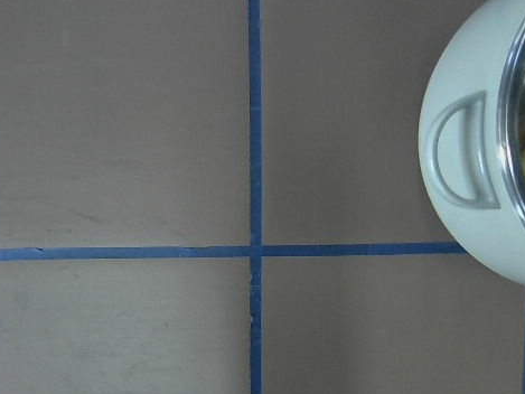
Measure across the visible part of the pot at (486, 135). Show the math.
Physical size ≈ 17.9 cm
Opposite edges: (486, 2), (486, 264)
Size in pixels = 264 - 2 = 262 px
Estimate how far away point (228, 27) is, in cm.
42.5
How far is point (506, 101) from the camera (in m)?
0.30
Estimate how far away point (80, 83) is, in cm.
43.2
